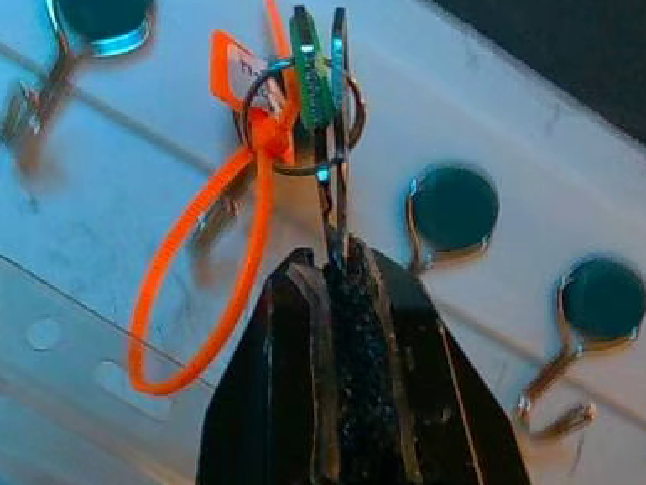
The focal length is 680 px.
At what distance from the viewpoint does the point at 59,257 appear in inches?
5.89

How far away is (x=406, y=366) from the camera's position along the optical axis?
79 mm

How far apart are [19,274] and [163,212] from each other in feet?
0.116

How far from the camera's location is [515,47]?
173mm

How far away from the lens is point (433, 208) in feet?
0.541

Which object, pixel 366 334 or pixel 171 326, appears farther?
pixel 171 326

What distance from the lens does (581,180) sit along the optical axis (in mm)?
176

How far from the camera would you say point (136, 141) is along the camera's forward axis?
148 mm

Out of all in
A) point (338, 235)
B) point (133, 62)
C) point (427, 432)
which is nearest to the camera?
point (427, 432)

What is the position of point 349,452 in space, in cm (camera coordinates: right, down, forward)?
(0.3, 2.2, 7.3)

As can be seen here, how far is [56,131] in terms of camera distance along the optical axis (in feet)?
0.476

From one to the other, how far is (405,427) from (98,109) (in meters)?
0.105

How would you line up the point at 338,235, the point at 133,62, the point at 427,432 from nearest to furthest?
1. the point at 427,432
2. the point at 338,235
3. the point at 133,62

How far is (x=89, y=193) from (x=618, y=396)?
0.137 m

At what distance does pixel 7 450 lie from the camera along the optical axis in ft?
0.495

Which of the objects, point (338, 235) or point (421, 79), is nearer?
point (338, 235)

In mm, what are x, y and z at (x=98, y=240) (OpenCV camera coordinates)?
(-51, 0, 150)

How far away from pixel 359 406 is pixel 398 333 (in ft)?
0.036

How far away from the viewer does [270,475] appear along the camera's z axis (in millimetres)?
68

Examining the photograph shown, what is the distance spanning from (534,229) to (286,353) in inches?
4.21

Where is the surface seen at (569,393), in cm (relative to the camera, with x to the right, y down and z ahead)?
(6.0, 3.7, 17.6)

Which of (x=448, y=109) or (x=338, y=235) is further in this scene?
(x=448, y=109)
